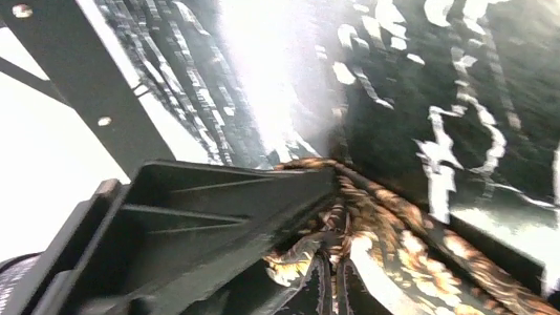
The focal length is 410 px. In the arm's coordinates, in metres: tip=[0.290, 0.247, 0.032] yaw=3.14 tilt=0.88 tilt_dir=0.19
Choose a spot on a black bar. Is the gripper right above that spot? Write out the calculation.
Black bar: at (59, 36)
Spot straight below the gripper: (374, 233)
Error right in the image ≈ -0.291 m
Error up in the image ≈ -0.048 m (measured parallel to the ground, though from here the point appears above the landing spot)
Image right, in the arm's axes = (cos(yaw), sin(yaw)) = (cos(3.14), sin(3.14)) = (-1.000, 0.002)
Image up, in the arm's axes = (-sin(yaw), cos(yaw)) = (-0.002, -1.000)
Move = error right × image right + error up × image up = -0.291 × (-1.000, 0.002) + (-0.048) × (-0.002, -1.000) = (0.291, 0.047) m
Target = tip + move = (0.290, 0.247) + (0.291, 0.047) = (0.581, 0.294) m
Distance to move = √(0.291² + 0.047²) = 0.295 m
Lined up (within 0.02 m)? 0.295 ≥ 0.02, so no
